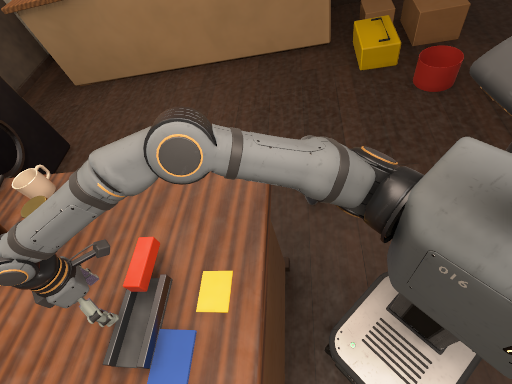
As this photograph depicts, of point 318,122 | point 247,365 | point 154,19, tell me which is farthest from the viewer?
point 154,19

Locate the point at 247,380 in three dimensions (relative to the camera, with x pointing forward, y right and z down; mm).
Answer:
(581, -17, 381)

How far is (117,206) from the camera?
0.937 m

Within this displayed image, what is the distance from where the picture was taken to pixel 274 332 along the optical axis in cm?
107.2

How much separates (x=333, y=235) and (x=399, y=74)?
156.0 cm

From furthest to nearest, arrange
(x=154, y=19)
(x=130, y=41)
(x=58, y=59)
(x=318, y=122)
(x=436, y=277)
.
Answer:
(x=58, y=59) → (x=130, y=41) → (x=154, y=19) → (x=318, y=122) → (x=436, y=277)

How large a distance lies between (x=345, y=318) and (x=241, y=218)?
2.265ft

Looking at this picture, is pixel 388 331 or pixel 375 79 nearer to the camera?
pixel 388 331

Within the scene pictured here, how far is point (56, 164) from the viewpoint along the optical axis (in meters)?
2.506

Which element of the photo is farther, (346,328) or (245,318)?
(346,328)

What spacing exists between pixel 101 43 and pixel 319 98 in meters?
2.281

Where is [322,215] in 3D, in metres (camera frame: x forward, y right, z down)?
(1.732, 0.401, 0.142)

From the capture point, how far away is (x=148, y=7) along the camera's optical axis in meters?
2.605

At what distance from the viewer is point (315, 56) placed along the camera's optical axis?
2.727 m

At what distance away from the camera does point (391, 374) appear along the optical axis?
102.6 cm

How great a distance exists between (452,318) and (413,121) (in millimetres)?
1906

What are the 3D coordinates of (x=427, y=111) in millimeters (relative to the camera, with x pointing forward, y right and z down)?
(2037, 1217, -571)

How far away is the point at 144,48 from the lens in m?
2.924

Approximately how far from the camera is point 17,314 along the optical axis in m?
0.780

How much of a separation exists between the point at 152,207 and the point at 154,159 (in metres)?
0.581

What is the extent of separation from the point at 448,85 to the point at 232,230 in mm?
2146

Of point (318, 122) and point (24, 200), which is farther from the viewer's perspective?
point (318, 122)

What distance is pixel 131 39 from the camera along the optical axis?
2856mm
